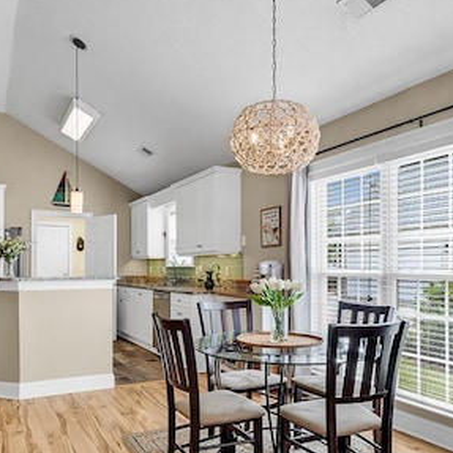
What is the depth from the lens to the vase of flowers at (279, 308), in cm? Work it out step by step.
Edge pixels: (276, 277), (276, 341)
Physical size parallel to the image plane ≈ 35.9 cm
Size in pixels = 341 - 277 = 64 px
Focal length ≈ 460 px
Distance from the camera = focal length × physical size / size in pixels = 460 × 35.9 / 64 = 258.0 cm
